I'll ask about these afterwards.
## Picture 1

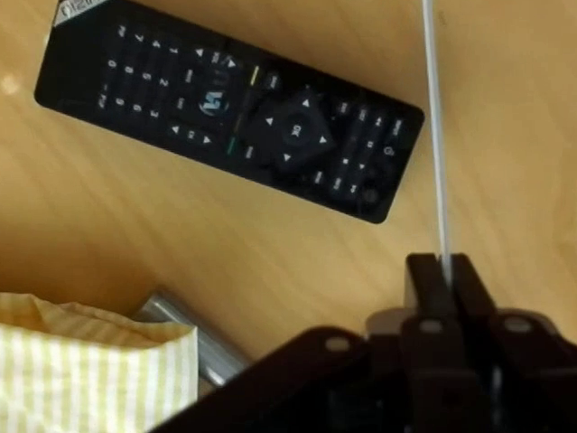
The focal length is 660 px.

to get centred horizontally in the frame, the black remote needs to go right.
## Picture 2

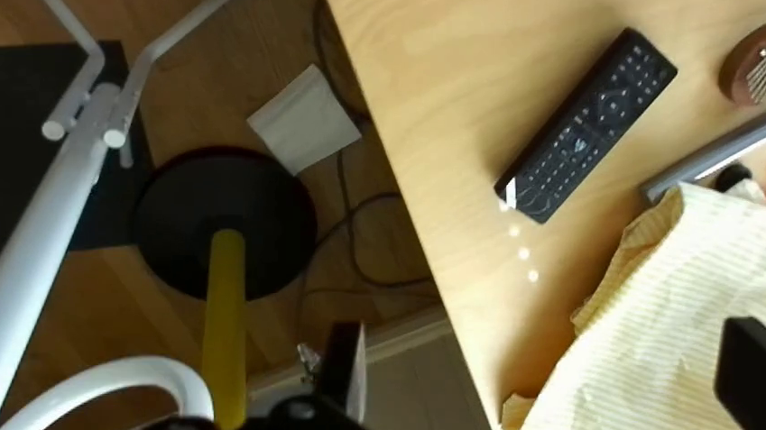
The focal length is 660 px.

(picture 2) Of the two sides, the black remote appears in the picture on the right.
